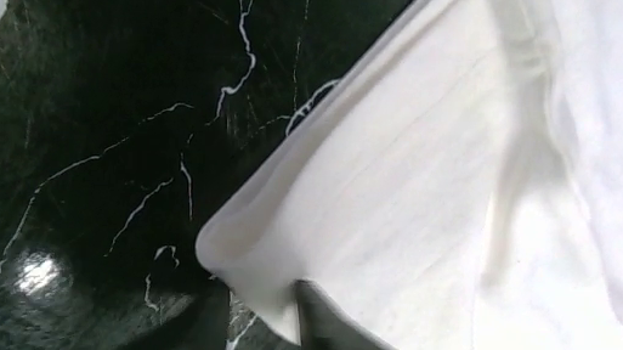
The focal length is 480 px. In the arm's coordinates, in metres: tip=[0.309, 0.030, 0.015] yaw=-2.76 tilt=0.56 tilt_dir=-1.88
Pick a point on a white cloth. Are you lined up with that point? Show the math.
White cloth: at (462, 195)
Where the gripper would land: (255, 289)
Offset right in the image ≈ 0.076 m
Offset up in the image ≈ 0.023 m
Image right, in the arm's axes = (cos(yaw), sin(yaw)) = (cos(-2.76), sin(-2.76)) = (-0.928, -0.372)
Image up, in the arm's axes = (-sin(yaw), cos(yaw)) = (0.372, -0.928)
Move = offset right × image right + offset up × image up = 0.076 × (-0.928, -0.372) + 0.023 × (0.372, -0.928) = (-0.062, -0.050) m
Goal = tip + move = (0.309, 0.030) + (-0.062, -0.050) = (0.247, -0.020) m
Length of the move = √((-0.062)² + (-0.050)²) = 0.080 m
Lined up (within 0.02 m)? 0.080 ≥ 0.02, so no
